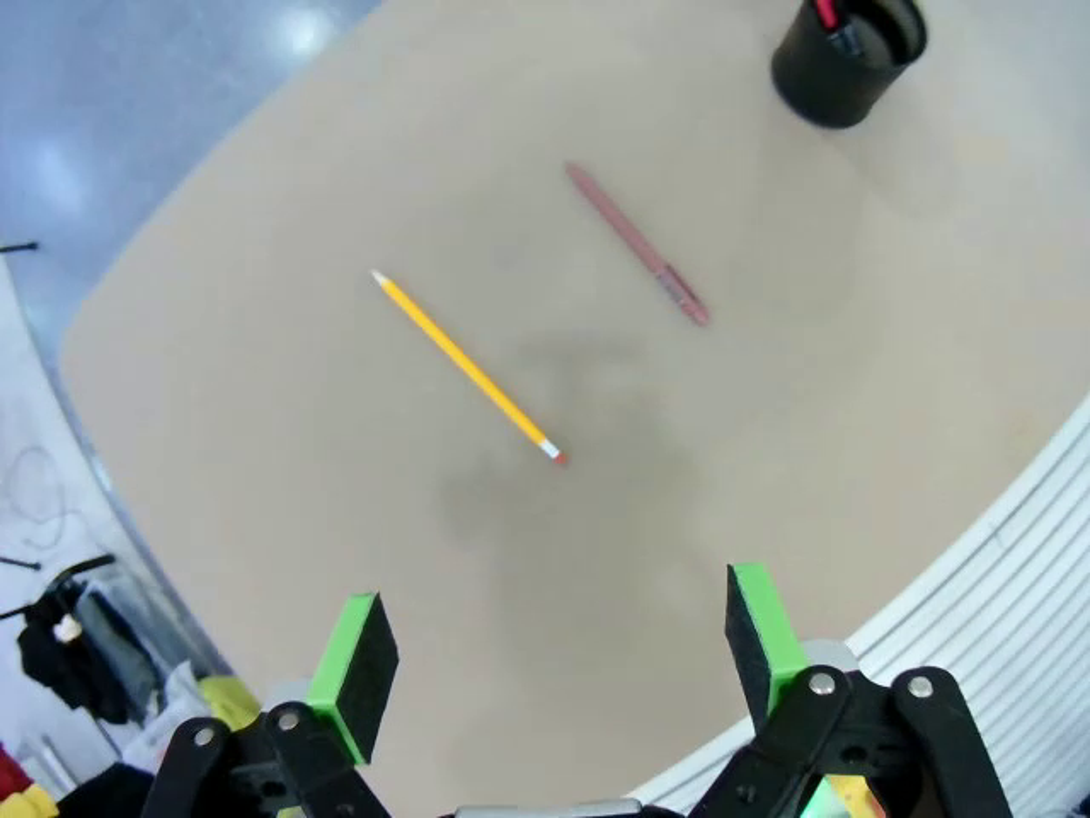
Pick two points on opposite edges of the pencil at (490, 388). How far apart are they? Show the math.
Physical size ≈ 18.7 cm
Edge pixels: (372, 270), (564, 462)
Apparent size = √((564 − 372)² + (462 − 270)²) = 272 px
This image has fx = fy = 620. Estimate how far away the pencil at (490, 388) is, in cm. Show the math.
Distance = focal length × physical size / apparent size = 620 × 18.7 / 272 = 42.6 cm
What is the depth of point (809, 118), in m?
0.378
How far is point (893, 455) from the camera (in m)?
0.388
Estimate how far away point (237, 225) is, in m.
0.425
